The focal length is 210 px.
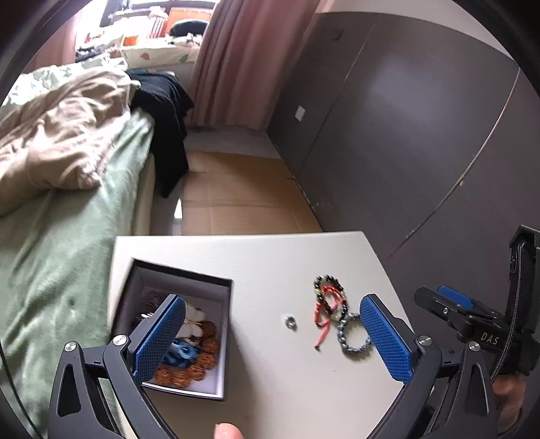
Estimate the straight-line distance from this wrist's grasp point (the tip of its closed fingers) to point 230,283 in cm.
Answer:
7.6

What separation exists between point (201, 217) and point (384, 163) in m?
0.799

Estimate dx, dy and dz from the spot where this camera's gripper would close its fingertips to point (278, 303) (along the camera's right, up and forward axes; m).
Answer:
(0.009, -0.054, 0.128)

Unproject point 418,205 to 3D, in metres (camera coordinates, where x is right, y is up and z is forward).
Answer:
(0.504, 0.101, 0.578)

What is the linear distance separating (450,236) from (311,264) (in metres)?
0.521

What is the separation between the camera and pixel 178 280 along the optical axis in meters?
0.193

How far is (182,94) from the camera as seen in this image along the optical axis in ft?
2.756

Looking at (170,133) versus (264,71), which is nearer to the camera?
(170,133)

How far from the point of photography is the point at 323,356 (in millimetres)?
226

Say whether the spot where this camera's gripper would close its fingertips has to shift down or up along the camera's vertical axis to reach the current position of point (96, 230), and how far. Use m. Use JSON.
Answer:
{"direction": "up", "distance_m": 0.041}

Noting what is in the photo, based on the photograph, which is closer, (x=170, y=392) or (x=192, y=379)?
(x=170, y=392)

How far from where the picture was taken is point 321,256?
0.333m

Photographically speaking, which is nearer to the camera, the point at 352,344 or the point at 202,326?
the point at 202,326

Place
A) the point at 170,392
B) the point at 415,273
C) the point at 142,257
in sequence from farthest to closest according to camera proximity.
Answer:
the point at 415,273 > the point at 142,257 > the point at 170,392

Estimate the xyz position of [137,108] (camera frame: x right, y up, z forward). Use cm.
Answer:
(-43.1, 40.6, 47.0)

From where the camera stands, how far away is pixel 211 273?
0.835ft

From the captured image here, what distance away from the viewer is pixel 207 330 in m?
0.188

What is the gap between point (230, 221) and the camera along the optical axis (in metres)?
0.920

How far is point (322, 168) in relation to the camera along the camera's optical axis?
1.044 m

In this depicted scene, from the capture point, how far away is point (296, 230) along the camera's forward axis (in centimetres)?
101.2

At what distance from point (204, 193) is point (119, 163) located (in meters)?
0.653

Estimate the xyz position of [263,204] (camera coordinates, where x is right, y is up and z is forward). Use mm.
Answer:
(-42, 155, 1059)

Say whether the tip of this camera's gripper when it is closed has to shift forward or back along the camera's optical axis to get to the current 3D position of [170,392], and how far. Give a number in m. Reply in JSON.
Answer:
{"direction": "back", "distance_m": 0.018}

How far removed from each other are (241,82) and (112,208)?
54.47 inches

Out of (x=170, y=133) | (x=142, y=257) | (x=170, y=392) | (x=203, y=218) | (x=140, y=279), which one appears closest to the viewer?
(x=170, y=392)

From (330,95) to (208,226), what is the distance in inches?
36.90

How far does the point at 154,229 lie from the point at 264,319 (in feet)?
2.367
